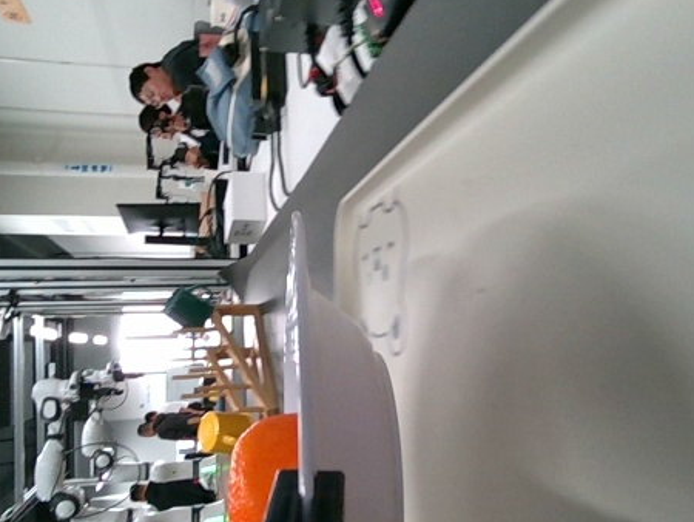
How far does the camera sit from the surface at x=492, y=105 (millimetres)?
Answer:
238 mm
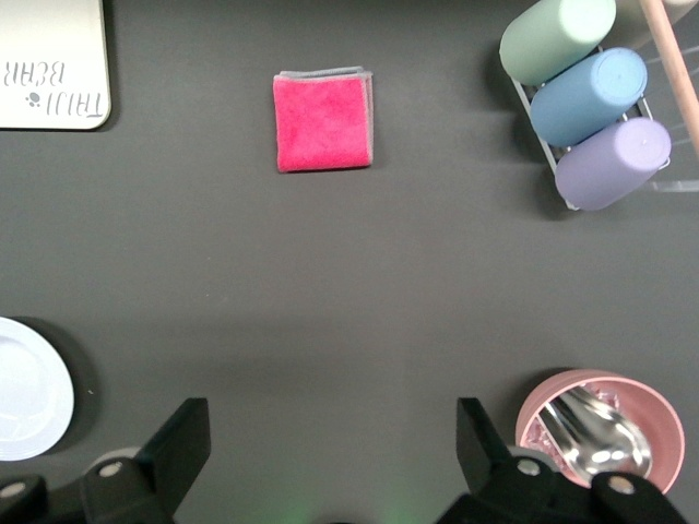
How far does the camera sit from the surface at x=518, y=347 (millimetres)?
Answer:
584 mm
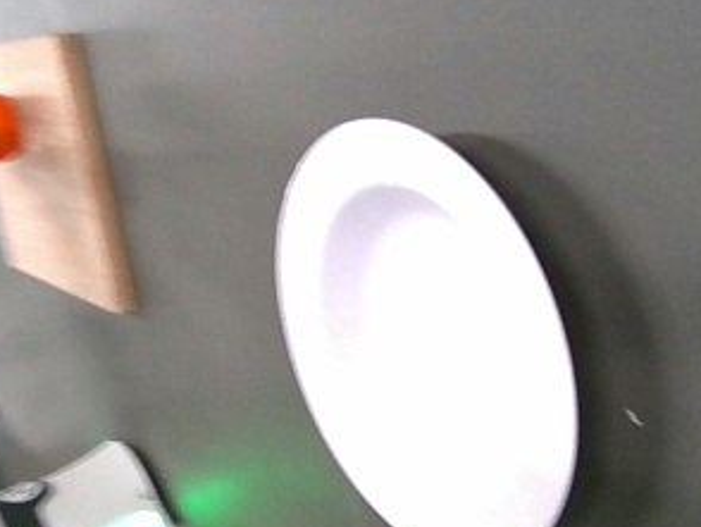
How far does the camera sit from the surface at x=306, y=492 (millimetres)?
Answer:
635 mm
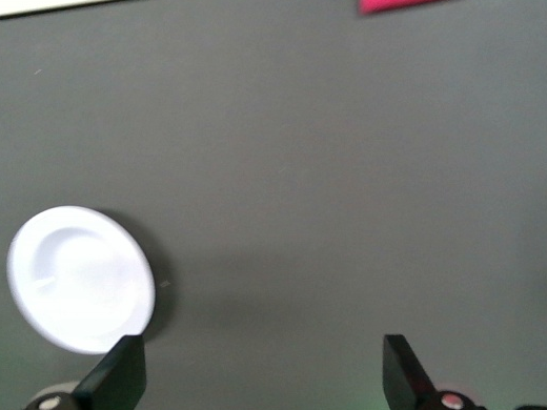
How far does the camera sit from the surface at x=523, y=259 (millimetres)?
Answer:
481 mm
